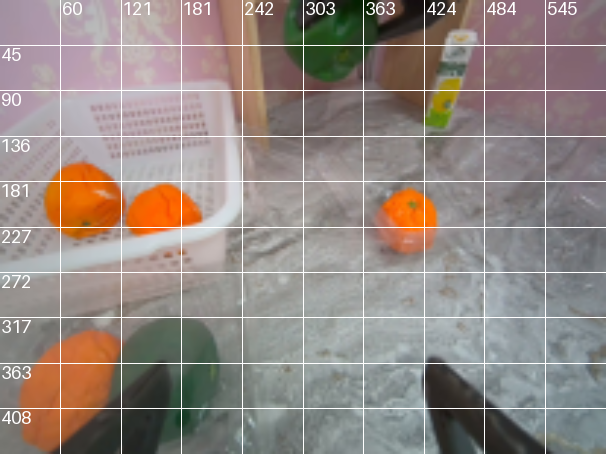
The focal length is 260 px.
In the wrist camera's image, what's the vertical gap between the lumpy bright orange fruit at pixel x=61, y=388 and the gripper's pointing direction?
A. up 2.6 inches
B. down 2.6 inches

B

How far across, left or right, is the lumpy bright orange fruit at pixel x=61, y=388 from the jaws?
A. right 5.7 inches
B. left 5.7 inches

B

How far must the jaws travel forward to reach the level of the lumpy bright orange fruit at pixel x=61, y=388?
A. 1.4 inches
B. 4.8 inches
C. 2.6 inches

A

